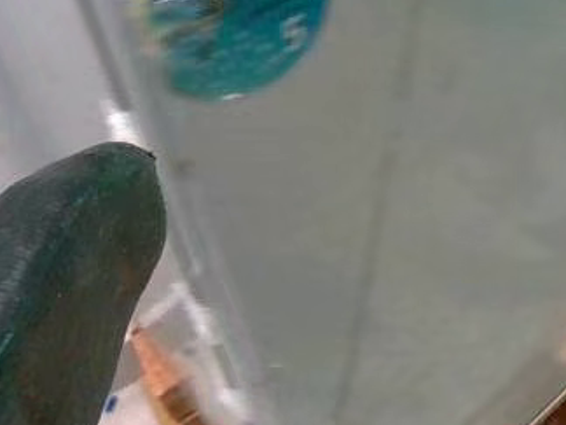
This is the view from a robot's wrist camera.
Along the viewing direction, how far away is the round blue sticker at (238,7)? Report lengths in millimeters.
The round blue sticker at (238,7) sits about 253 mm away.
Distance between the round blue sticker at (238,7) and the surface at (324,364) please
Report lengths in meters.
Looks like 0.224 m.
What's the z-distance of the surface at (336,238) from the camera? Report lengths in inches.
About 14.0 in from the camera.
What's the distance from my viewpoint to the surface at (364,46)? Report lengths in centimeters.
I'd estimate 29.6 cm.
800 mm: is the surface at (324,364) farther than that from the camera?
no
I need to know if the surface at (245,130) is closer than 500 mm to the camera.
yes
